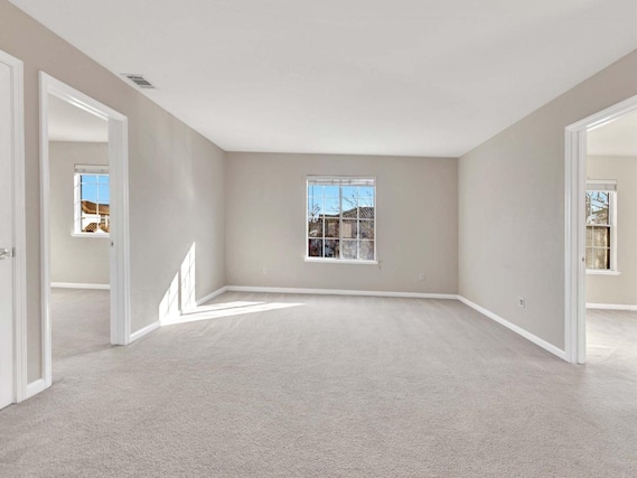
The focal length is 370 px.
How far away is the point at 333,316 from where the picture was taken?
504cm

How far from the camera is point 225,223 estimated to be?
6.86 meters

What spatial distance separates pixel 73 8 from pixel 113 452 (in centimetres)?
268

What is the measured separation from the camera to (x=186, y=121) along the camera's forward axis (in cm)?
489

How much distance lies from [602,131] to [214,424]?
555 centimetres

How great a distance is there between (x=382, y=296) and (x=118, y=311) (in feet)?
14.3

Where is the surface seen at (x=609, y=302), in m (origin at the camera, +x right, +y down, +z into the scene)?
(4.79, 1.05, 5.96)

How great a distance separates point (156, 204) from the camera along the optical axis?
426 centimetres

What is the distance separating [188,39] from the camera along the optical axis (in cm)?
270

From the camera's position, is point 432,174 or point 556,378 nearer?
point 556,378

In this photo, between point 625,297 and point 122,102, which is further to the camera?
point 625,297

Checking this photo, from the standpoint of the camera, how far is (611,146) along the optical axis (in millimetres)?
5393

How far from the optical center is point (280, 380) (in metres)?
2.85

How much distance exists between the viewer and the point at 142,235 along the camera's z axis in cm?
395

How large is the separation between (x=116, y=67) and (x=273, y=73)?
138 centimetres

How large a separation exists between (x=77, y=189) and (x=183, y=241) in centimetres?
361

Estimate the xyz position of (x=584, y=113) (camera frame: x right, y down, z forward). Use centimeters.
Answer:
(233, -110, 317)

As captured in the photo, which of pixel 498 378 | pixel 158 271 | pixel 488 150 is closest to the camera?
pixel 498 378

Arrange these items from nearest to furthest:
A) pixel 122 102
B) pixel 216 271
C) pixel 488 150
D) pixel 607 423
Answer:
pixel 607 423 → pixel 122 102 → pixel 488 150 → pixel 216 271

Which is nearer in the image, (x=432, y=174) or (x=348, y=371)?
(x=348, y=371)

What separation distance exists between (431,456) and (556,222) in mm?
2766

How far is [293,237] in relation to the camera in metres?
6.82

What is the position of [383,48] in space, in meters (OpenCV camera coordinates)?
(0.49, -1.44, 2.76)
